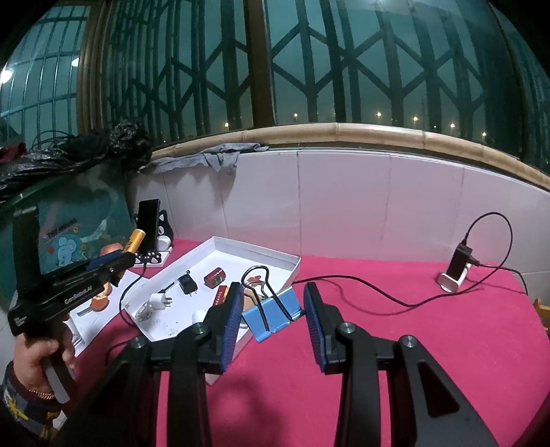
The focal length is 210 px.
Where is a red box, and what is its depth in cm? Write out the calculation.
Pixel: (215, 277)
Opposite edges: (205, 285), (224, 271)
Span in the image = √((224 - 205)² + (285 - 271)²) = 24 px
Actual span ≈ 4.9 cm
Distance from the camera = focal length × actual span / span in the image = 210 × 4.9 / 24 = 42.9 cm
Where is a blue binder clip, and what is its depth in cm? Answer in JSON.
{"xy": [272, 318], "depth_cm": 11.0}
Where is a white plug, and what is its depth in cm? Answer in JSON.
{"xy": [160, 301], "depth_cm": 35.5}
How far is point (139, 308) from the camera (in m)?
0.36
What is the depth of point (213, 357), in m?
0.07
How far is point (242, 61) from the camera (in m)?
0.54
